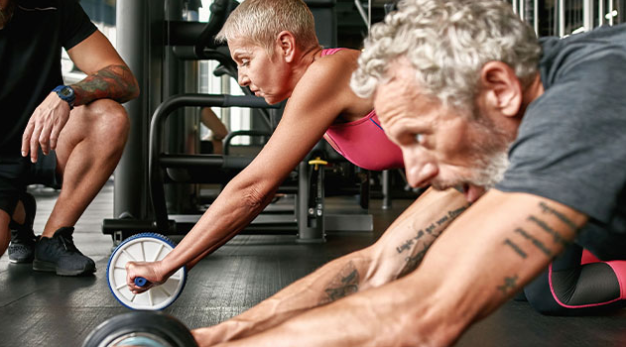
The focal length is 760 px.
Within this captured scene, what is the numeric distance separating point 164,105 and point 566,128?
225cm

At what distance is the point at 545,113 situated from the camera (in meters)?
0.71

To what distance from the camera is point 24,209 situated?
2698mm

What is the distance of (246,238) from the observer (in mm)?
3670

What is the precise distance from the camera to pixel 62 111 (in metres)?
1.98

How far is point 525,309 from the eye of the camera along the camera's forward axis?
1.80m

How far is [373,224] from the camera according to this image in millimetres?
4289

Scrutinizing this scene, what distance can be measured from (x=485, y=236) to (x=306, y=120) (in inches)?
34.2

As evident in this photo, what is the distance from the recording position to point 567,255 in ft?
5.30

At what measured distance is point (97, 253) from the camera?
3045 millimetres

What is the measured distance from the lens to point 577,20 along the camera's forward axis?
30.4 ft

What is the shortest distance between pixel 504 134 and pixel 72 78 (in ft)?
26.7

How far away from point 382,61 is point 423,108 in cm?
7

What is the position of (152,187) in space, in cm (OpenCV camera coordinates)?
(-59, 5, 282)

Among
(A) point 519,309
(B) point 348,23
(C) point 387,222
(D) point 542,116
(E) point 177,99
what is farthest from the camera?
(B) point 348,23

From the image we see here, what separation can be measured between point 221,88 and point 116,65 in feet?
9.67

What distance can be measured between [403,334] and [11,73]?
2044 millimetres

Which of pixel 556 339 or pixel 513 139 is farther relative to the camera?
pixel 556 339

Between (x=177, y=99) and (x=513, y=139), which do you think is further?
(x=177, y=99)

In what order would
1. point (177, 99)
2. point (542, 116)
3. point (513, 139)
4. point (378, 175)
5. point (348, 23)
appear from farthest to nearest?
point (378, 175)
point (348, 23)
point (177, 99)
point (513, 139)
point (542, 116)

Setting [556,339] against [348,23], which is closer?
[556,339]

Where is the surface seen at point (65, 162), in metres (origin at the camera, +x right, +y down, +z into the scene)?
(-0.83, -0.04, 2.57)

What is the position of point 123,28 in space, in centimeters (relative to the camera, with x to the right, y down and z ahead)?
(-79, -61, 321)
